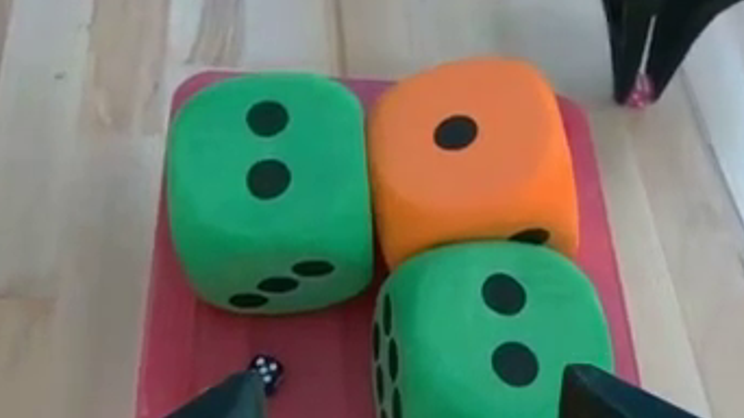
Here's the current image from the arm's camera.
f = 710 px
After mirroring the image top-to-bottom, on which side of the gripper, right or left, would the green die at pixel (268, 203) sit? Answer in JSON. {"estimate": "left"}
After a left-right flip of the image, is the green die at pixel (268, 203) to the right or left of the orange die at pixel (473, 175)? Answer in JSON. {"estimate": "right"}
